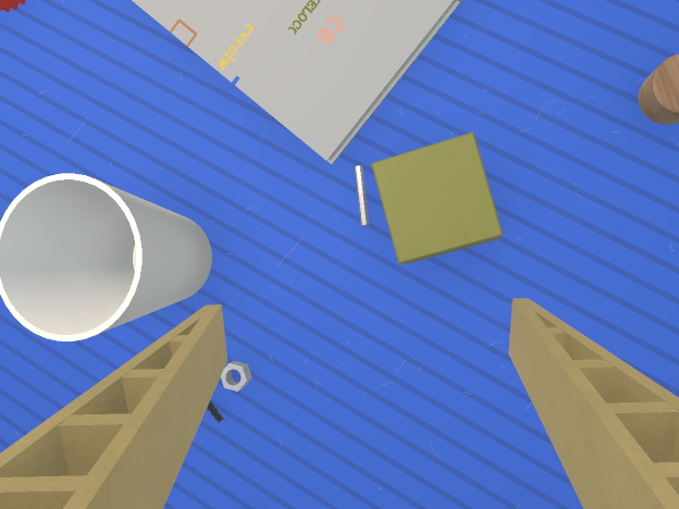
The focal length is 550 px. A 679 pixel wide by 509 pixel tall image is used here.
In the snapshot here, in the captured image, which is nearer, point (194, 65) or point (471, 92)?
point (471, 92)

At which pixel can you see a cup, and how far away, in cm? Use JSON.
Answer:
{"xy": [93, 257], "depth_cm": 33.8}

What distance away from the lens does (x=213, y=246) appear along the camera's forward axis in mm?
361

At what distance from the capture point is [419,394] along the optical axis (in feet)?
1.08

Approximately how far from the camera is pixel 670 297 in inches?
11.69

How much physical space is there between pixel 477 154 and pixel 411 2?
0.11m

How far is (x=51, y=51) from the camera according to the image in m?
0.39

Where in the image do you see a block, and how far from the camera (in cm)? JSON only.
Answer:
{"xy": [436, 199], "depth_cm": 27.4}

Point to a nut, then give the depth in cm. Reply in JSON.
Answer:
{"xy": [230, 381], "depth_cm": 35.2}

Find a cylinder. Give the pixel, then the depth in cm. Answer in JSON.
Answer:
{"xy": [678, 88], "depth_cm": 27.3}

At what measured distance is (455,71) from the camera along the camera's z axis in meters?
0.33

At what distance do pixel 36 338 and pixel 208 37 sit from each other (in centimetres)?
23.6

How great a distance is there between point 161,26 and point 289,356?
0.23 meters

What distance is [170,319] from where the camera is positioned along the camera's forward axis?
36.7 centimetres

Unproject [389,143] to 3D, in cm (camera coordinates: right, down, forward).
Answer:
(3.1, -6.8, 33.5)

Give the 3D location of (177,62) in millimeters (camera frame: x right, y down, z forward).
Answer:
(-106, -127, 368)

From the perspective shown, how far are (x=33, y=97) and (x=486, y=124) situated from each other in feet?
1.02

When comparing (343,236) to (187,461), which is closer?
(343,236)

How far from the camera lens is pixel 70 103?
38.6cm

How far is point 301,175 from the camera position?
347mm
